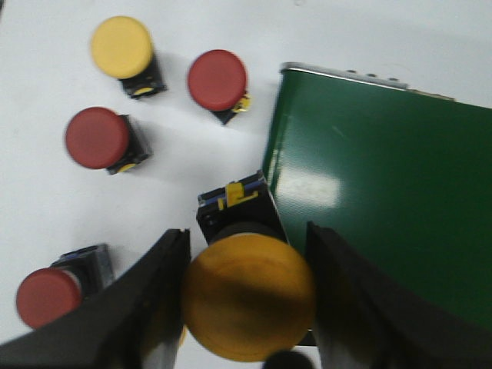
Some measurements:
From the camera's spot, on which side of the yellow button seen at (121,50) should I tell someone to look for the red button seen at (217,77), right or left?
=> right
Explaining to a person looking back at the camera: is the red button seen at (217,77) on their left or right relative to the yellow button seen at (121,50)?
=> left
